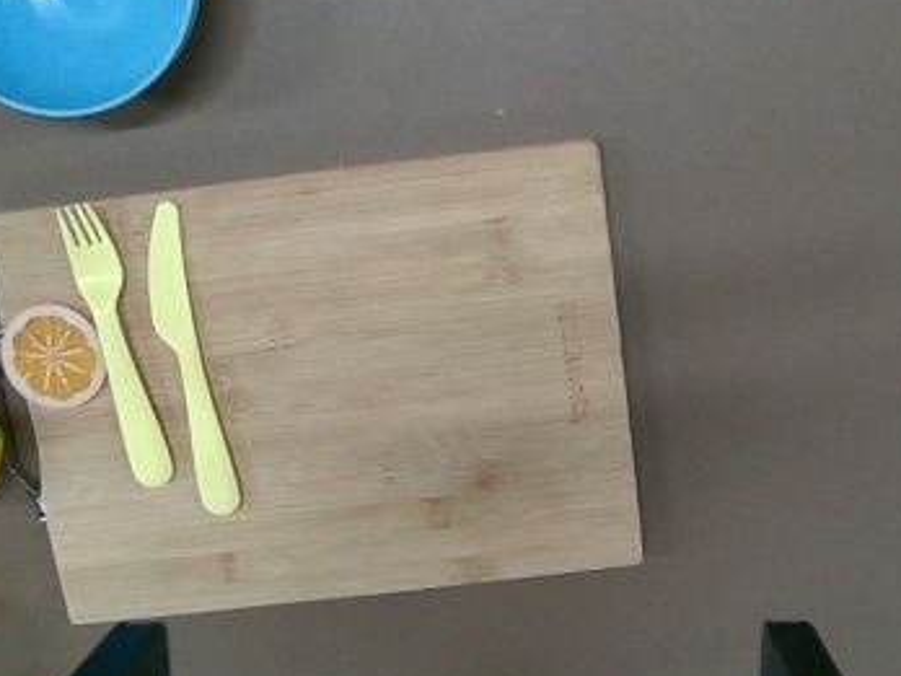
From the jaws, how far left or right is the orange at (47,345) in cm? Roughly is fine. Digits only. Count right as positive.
-25
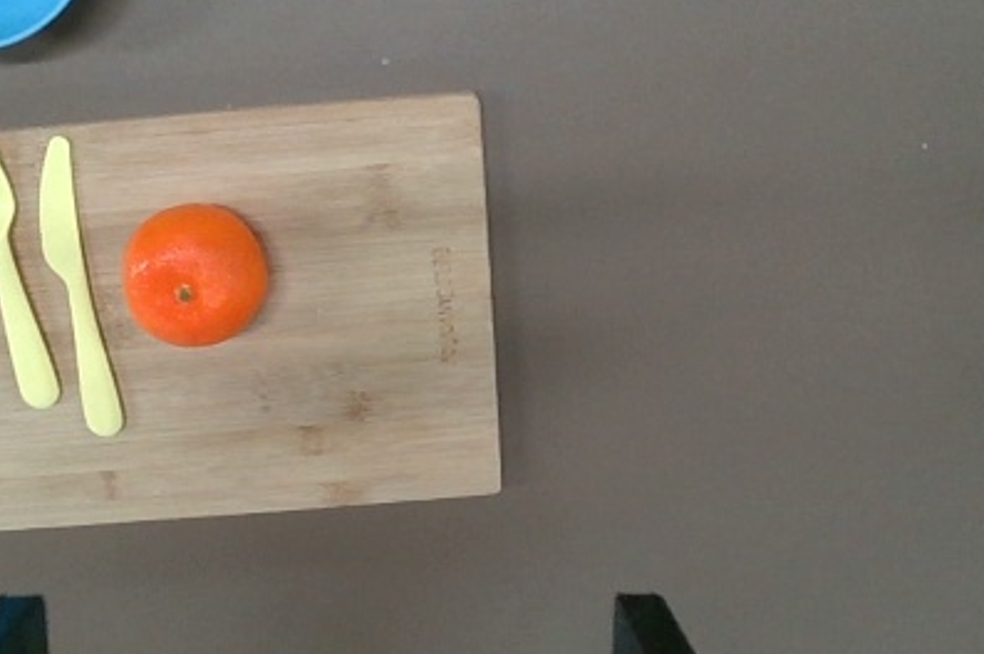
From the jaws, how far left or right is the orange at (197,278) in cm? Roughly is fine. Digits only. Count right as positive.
-9
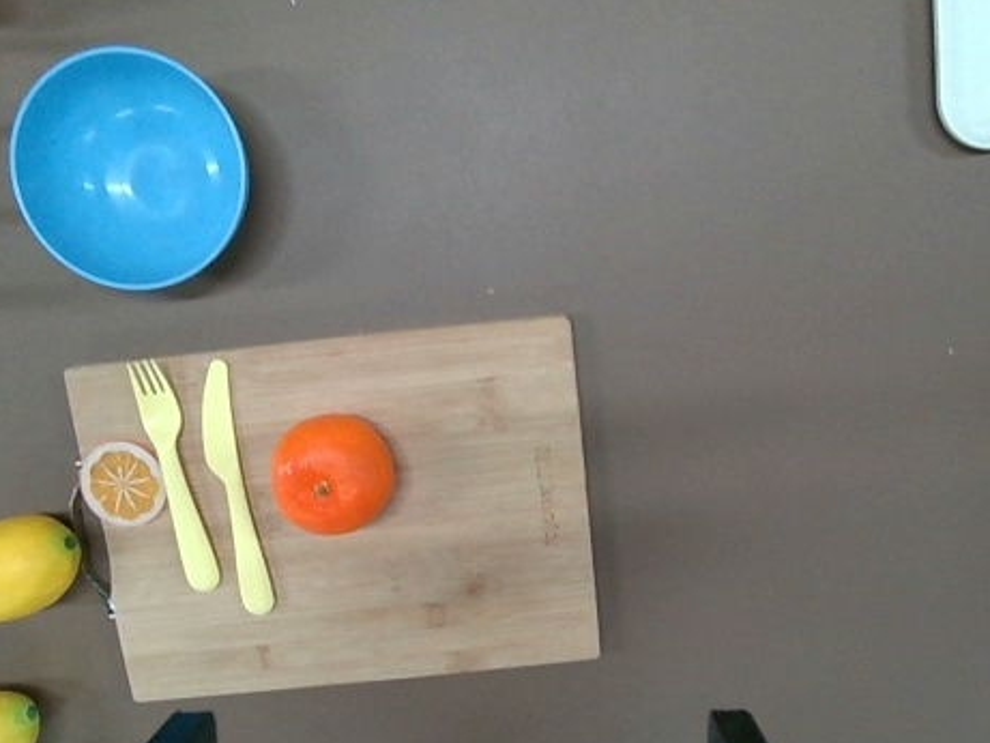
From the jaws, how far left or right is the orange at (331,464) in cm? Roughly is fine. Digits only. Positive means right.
-10
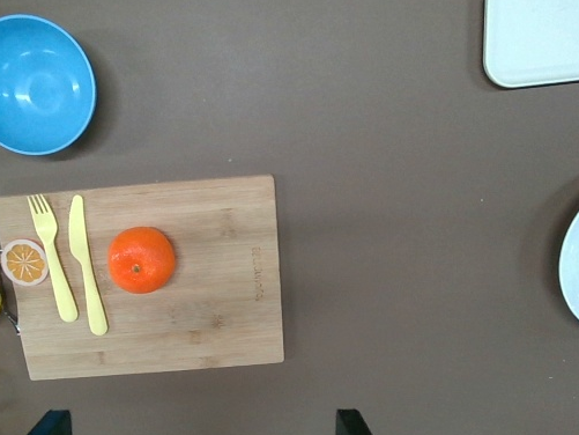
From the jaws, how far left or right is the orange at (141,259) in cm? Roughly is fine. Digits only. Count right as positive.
-9
